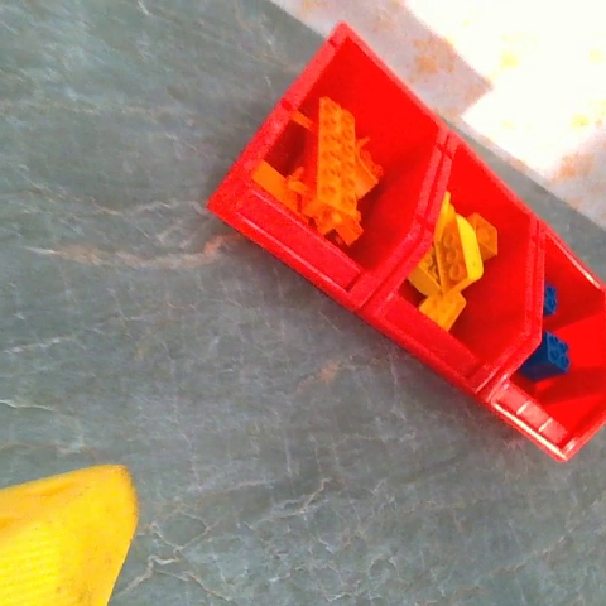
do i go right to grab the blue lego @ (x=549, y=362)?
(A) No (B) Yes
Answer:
B
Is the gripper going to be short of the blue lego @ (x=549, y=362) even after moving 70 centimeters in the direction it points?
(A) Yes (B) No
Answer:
B
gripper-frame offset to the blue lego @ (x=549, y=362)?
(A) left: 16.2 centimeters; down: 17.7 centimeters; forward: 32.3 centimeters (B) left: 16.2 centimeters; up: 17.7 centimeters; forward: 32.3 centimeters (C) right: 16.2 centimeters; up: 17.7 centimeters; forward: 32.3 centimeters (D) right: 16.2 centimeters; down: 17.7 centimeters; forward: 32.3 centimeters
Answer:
D
